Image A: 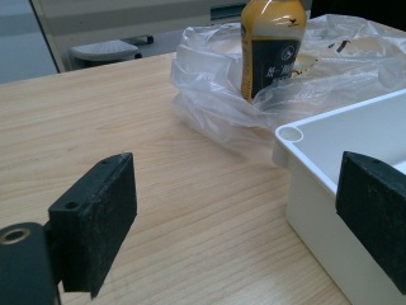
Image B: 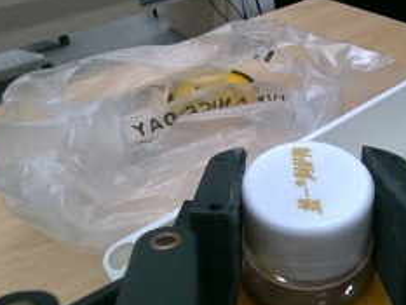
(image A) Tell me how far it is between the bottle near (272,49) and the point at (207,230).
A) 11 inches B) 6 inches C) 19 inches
B
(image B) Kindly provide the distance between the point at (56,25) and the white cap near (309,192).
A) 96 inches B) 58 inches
B
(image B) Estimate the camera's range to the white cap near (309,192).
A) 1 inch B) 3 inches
B
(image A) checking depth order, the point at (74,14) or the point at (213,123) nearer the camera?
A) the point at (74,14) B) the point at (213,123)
B
